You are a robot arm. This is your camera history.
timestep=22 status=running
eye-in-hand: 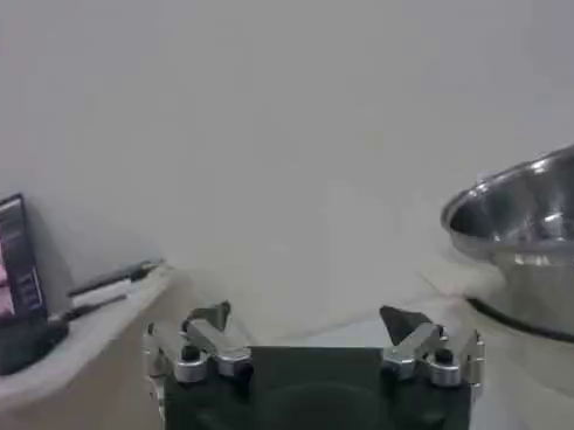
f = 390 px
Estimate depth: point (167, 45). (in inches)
approximately 26.7 inches
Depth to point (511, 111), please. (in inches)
approximately 23.5 inches
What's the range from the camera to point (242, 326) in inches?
approximately 30.4 inches
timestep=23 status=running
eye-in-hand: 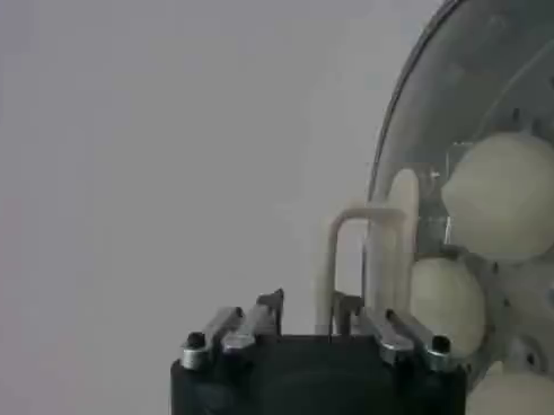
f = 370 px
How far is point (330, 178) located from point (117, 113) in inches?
approximately 11.2 inches
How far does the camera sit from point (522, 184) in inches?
approximately 7.6 inches
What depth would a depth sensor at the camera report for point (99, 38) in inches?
approximately 18.8 inches
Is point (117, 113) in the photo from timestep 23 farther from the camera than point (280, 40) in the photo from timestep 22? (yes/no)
no
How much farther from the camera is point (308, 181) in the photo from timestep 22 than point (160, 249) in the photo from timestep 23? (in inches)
7.5 inches
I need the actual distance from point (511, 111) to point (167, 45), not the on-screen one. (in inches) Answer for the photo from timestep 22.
approximately 22.9 inches
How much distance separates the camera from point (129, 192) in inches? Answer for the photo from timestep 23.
approximately 19.2 inches
